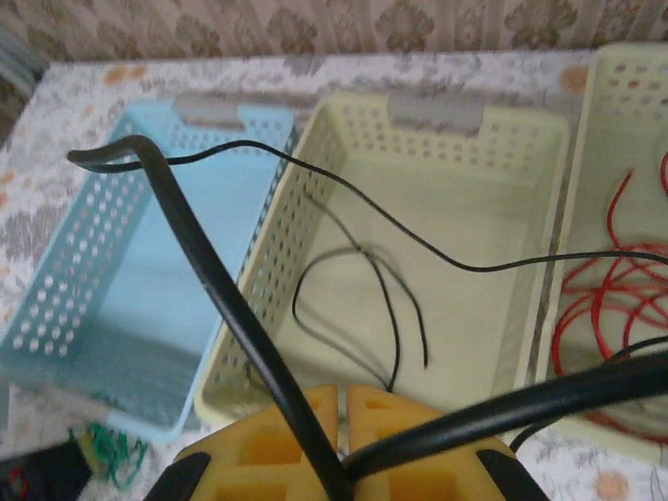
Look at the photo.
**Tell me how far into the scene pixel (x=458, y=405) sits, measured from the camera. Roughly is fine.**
13 inches

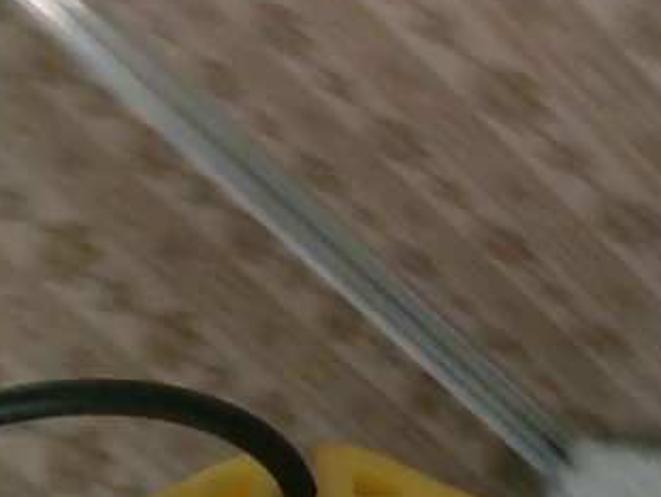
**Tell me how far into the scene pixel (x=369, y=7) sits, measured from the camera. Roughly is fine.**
22 inches

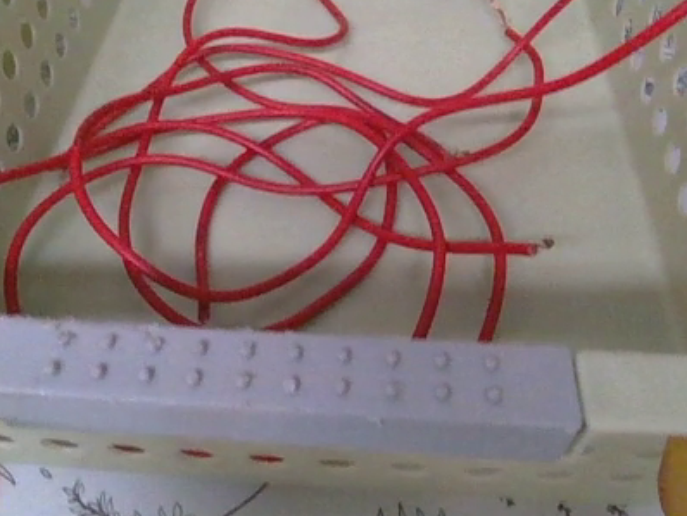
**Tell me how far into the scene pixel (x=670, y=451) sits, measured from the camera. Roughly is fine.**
4 inches

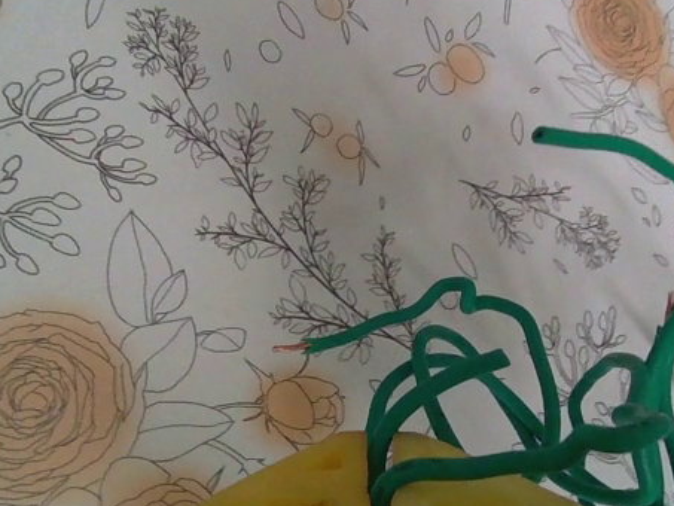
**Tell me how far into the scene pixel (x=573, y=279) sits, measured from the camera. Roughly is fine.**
7 inches

